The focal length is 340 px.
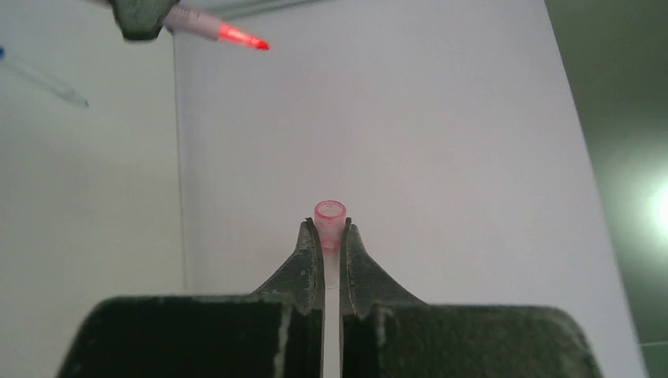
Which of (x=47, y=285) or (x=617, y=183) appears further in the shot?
(x=617, y=183)

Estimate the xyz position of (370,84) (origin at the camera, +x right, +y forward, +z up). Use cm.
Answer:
(8.2, 83.0, 25.6)

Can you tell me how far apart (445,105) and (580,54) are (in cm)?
48.7

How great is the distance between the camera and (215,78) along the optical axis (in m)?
0.885

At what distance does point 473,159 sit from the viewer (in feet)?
2.511

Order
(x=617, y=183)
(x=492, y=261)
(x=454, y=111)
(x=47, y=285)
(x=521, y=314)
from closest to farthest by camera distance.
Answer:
1. (x=521, y=314)
2. (x=47, y=285)
3. (x=492, y=261)
4. (x=454, y=111)
5. (x=617, y=183)

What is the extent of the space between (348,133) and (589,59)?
72.4cm

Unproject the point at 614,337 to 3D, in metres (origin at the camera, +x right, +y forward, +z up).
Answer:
(0.552, 0.669, -0.295)

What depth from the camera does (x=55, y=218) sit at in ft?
1.523

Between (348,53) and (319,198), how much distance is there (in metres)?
0.372

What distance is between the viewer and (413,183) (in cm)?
77.6

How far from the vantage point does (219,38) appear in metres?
0.164

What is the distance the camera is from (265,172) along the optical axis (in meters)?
0.828

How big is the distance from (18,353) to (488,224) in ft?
2.593

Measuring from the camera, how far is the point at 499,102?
0.778 meters

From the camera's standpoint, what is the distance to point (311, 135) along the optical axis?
82.9cm

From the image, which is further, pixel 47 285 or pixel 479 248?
pixel 479 248

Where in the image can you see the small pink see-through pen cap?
(329, 215)
